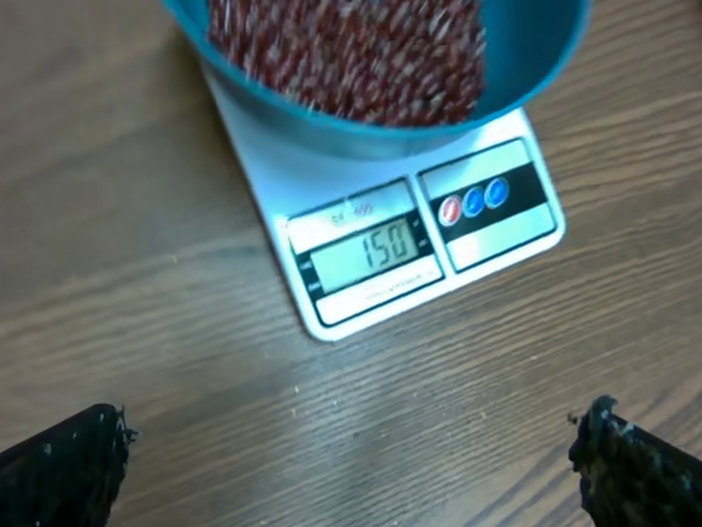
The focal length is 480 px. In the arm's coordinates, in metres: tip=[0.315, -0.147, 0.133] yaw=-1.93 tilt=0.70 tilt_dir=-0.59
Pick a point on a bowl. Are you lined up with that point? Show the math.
Bowl: pixel (540, 66)
Spot straight below the gripper: (301, 396)
Offset right in the image ~ 0.081 m
Offset up in the image ~ 0.128 m
Image right, in the arm's axes = (cos(yaw), sin(yaw)) = (cos(-1.93), sin(-1.93)) = (-0.352, -0.936)
Image up, in the arm's axes = (-sin(yaw), cos(yaw)) = (0.936, -0.352)
Move = offset right * image right + offset up * image up = 0.081 * (-0.352, -0.936) + 0.128 * (0.936, -0.352) = (0.091, -0.121) m
New position = tip + move = (0.315, -0.147) + (0.091, -0.121) = (0.406, -0.268) m
Distance to move = sqrt(0.091**2 + (-0.121)**2) = 0.151 m
Lined up (within 0.02 m)? 0.151 >= 0.02, so no
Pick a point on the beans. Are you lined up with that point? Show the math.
Beans: pixel (357, 60)
Spot straight below the gripper: (301, 396)
Offset right in the image ~ 0.016 m
Offset up in the image ~ 0.147 m
Image right, in the arm's axes = (cos(yaw), sin(yaw)) = (cos(-1.93), sin(-1.93)) = (-0.352, -0.936)
Image up, in the arm's axes = (-sin(yaw), cos(yaw)) = (0.936, -0.352)
Move = offset right * image right + offset up * image up = 0.016 * (-0.352, -0.936) + 0.147 * (0.936, -0.352) = (0.132, -0.067) m
New position = tip + move = (0.315, -0.147) + (0.132, -0.067) = (0.447, -0.214) m
Distance to move = sqrt(0.132**2 + (-0.067)**2) = 0.148 m
Lined up (within 0.02 m)? 0.148 >= 0.02, so no
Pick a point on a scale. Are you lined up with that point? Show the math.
Scale: pixel (474, 249)
Spot straight below the gripper: (301, 396)
Offset right in the image ~ 0.086 m
Offset up in the image ~ 0.074 m
Image right, in the arm's axes = (cos(yaw), sin(yaw)) = (cos(-1.93), sin(-1.93)) = (-0.352, -0.936)
Image up, in the arm's axes = (-sin(yaw), cos(yaw)) = (0.936, -0.352)
Move = offset right * image right + offset up * image up = 0.086 * (-0.352, -0.936) + 0.074 * (0.936, -0.352) = (0.039, -0.107) m
New position = tip + move = (0.315, -0.147) + (0.039, -0.107) = (0.354, -0.254) m
Distance to move = sqrt(0.039**2 + (-0.107)**2) = 0.114 m
Lined up (within 0.02 m)? 0.114 >= 0.02, so no
